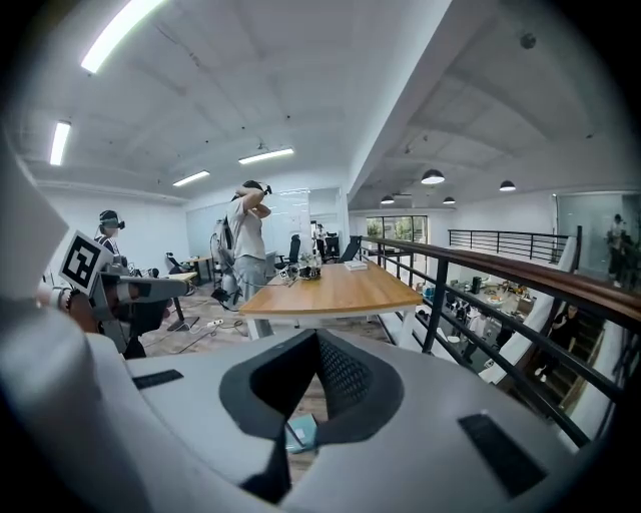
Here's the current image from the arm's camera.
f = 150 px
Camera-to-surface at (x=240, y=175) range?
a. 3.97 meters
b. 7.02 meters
a.
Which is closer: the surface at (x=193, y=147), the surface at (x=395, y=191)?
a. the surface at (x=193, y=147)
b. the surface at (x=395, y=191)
a.
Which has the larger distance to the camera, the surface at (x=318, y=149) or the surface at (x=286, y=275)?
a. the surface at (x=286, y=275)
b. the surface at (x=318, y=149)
b.
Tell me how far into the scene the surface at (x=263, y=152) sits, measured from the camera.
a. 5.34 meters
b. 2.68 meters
b.
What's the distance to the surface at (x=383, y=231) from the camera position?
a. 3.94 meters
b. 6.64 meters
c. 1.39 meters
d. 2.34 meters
b.
